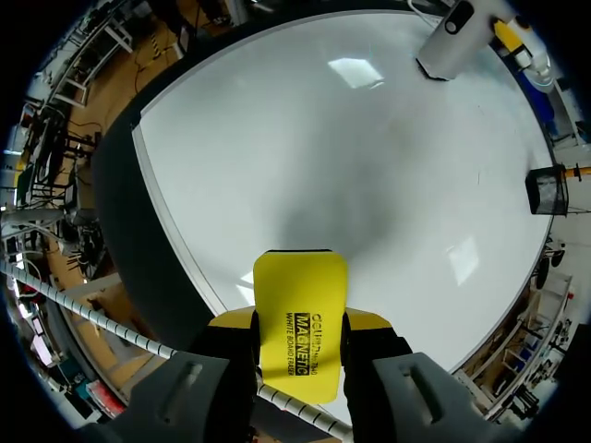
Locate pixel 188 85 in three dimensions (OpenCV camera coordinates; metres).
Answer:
(-0.138, -0.174, 0.164)

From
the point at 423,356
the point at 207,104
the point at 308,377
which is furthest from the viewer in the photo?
the point at 207,104

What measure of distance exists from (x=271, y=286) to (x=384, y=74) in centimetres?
24.6

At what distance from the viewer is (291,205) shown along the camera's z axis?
0.168m

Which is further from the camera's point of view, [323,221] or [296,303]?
[323,221]

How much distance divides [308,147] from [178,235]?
15.5 cm

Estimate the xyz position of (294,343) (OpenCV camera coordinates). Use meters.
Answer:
(-0.003, 0.061, 0.087)

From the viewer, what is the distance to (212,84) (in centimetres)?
16.4

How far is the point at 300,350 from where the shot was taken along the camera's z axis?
8.7 cm

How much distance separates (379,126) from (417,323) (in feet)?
0.705

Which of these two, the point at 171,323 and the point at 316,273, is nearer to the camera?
the point at 316,273

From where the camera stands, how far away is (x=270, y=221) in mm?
169

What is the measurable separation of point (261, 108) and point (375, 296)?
215mm

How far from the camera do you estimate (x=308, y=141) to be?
0.166 metres

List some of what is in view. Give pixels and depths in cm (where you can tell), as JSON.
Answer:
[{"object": "probe", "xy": [450, 41]}, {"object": "yellow eraser", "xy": [300, 315], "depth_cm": 8.9}]

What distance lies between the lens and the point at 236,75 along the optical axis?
0.163 m

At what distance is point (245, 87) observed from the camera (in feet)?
0.537

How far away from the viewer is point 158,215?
6.71 inches
